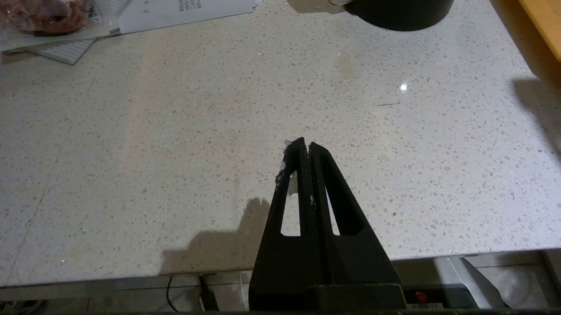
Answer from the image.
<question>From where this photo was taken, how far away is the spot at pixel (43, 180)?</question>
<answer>Approximately 27.0 cm.</answer>
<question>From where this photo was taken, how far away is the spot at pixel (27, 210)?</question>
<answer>Approximately 25.8 cm.</answer>
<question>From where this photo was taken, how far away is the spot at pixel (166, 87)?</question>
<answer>Approximately 31.4 cm.</answer>
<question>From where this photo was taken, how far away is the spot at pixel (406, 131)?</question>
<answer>Approximately 28.5 cm.</answer>
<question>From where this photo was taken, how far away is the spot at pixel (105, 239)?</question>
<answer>Approximately 24.5 cm.</answer>
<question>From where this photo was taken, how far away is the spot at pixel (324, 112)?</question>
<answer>Approximately 29.6 cm.</answer>
